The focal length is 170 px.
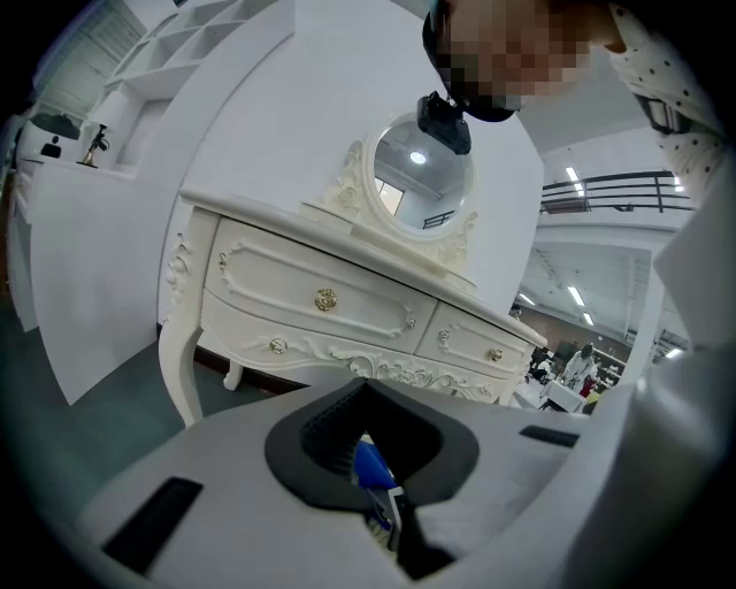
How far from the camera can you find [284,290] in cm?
22.9

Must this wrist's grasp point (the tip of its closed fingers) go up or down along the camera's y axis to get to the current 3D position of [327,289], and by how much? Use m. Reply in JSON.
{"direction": "up", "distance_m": 0.061}

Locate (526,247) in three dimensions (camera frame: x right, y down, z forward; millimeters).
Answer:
(1011, -297, 851)

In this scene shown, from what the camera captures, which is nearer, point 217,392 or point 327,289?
point 327,289

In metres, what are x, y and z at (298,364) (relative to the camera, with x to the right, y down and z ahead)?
(-0.111, 0.115, 0.268)

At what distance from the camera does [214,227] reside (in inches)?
8.14

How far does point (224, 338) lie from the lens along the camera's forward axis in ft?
0.75

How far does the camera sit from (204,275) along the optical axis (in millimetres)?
220

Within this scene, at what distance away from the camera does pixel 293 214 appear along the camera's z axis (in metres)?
0.20

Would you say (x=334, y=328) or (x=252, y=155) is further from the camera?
(x=252, y=155)

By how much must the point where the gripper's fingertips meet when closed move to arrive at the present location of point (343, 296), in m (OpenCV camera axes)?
(-0.042, -0.051, 0.151)

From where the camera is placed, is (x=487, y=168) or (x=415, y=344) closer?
(x=415, y=344)

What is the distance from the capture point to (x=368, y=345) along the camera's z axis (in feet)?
0.98

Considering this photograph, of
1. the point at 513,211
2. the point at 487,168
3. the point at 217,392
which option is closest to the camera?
the point at 217,392

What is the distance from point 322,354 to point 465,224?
2.562 ft

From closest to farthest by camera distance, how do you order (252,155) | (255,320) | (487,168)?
(255,320) → (252,155) → (487,168)

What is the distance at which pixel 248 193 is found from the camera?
1.754 feet

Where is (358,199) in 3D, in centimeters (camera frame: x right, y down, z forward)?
(-2.7, -34.6, 58.6)

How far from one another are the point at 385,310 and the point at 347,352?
0.317ft

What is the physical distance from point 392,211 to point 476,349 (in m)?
0.56

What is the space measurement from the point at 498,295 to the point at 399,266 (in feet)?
3.02

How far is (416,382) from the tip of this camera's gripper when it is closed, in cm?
27.6

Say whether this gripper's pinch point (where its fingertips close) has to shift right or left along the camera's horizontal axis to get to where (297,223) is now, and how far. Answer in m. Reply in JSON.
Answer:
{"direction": "left", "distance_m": 0.094}

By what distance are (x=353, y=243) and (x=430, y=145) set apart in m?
0.78

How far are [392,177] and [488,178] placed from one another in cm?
51.9

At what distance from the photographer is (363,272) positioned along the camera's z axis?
10.27 inches

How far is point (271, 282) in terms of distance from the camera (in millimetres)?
222
